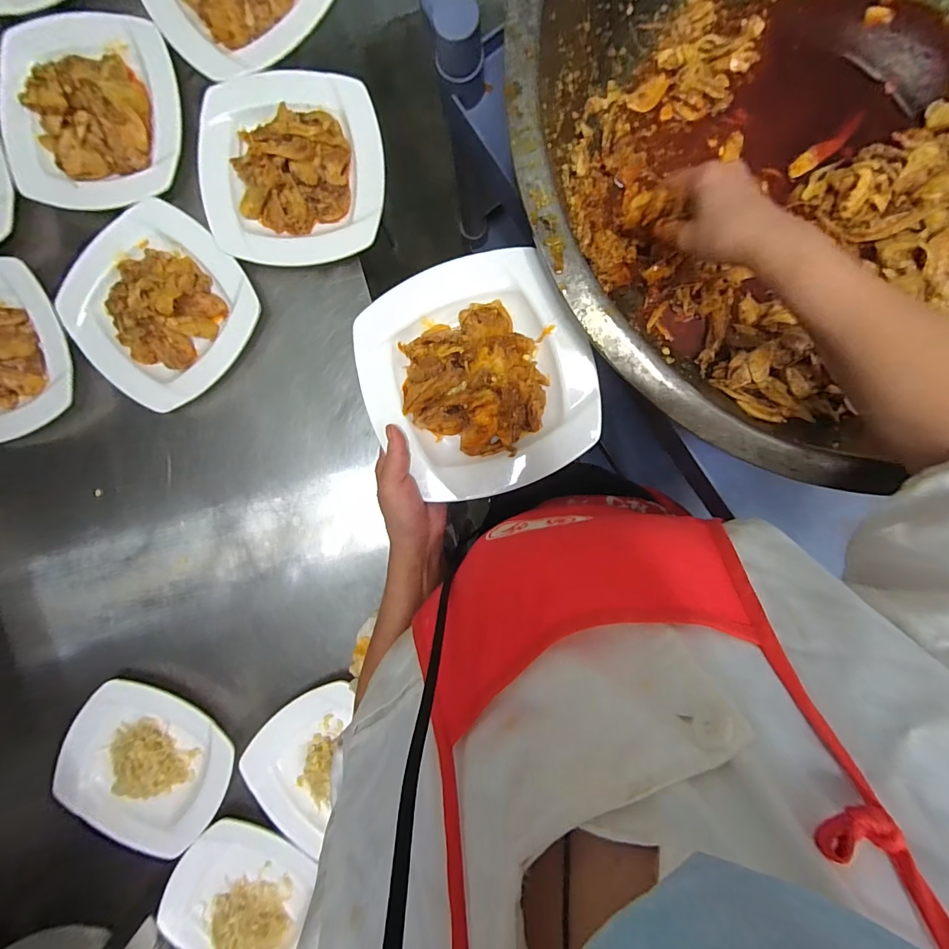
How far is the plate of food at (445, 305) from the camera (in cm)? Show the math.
Edges: (427, 269), (525, 486)
Real size ≈ 21.1 cm
Size in pixels = √((525 − 427)² + (486 − 269)²) = 238 px
Focal length ≈ 430 px
Depth = focal length × real size / size in pixels = 430 × 21.1 / 238 = 38.1 cm
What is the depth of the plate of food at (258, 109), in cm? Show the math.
Edges: (291, 69), (291, 267)
Real size ≈ 21.8 cm
Size in pixels = 267 − 69 = 198 px
Depth = focal length × real size / size in pixels = 430 × 21.8 / 198 = 47.3 cm
